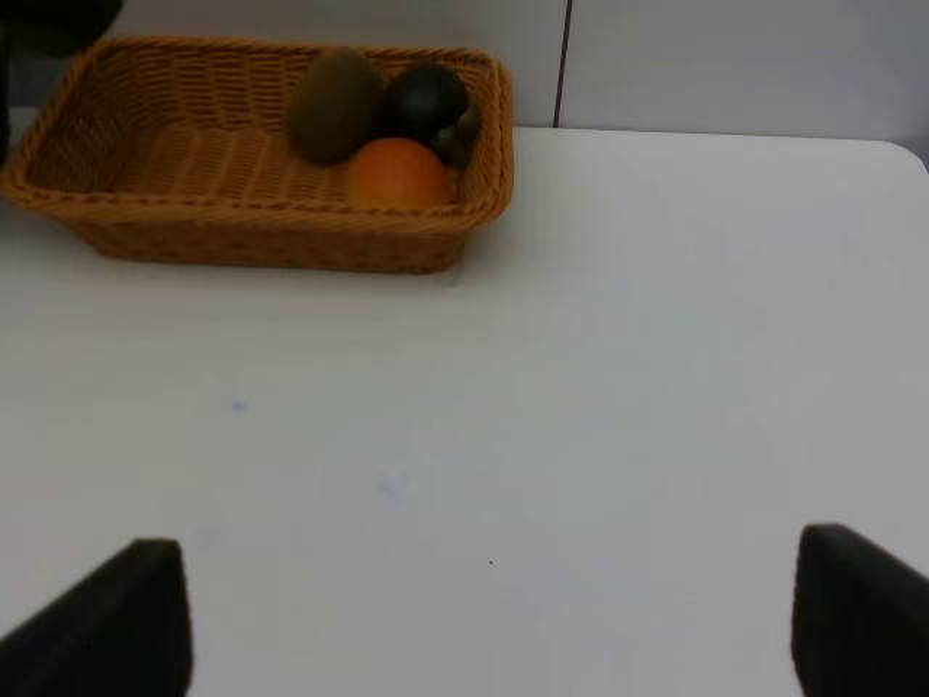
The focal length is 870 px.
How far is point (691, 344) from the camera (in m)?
0.565
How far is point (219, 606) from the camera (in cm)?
43.8
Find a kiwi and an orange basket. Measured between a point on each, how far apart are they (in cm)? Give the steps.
Kiwi: pixel (330, 116), depth ≈ 65.5 cm
Orange basket: pixel (160, 153), depth ≈ 70.0 cm
Gap across the image ≈ 14.2 cm
Depth gap = 70.0 − 65.5 = 4.5 cm
Total distance = √(gap across the image² + depth gap²) = √(14.2² + 4.5²) = 14.9 cm
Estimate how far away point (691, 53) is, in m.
0.692
